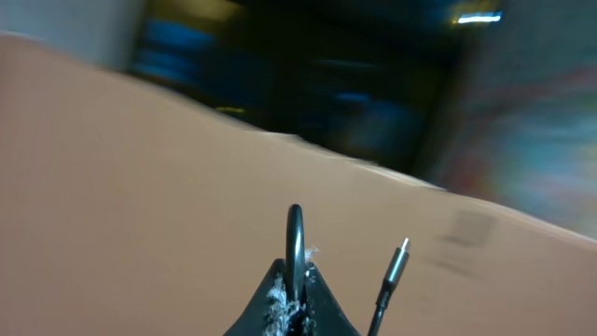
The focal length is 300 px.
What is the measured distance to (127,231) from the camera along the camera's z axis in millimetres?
569

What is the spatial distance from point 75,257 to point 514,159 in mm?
1852

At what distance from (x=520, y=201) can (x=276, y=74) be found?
1.82 m

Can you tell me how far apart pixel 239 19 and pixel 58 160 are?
213.7 cm

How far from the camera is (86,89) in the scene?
542mm

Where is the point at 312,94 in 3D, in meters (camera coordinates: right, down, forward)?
(0.103, -0.594, 2.437)

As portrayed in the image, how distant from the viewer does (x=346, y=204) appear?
22.07 inches

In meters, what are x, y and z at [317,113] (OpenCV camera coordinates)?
(0.149, -0.447, 2.455)

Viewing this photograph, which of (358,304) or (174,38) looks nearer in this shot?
(358,304)

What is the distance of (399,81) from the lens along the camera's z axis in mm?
2398

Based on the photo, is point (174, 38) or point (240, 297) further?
point (174, 38)

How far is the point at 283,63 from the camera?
2.41 meters

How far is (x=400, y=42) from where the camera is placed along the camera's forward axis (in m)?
2.35

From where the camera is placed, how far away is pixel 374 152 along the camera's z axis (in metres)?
2.47

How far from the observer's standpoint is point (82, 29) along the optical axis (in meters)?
1.91

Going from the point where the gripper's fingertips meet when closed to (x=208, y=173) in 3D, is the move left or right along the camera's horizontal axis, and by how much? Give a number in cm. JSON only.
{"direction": "left", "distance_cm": 16.6}

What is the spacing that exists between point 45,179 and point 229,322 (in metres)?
0.44

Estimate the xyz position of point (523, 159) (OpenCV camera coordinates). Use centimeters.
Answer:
(113.1, -4.8, 151.1)

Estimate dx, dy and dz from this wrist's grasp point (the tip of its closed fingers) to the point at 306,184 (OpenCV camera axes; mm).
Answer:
(14, -5, 461)

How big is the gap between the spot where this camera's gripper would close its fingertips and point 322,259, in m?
0.50

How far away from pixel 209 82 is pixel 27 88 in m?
1.97

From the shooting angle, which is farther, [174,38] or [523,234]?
[174,38]

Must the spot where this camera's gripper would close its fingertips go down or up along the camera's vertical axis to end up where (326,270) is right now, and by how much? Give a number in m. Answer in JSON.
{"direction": "down", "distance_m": 0.159}

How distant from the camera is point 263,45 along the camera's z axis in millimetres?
2384

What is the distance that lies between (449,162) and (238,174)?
1.85m
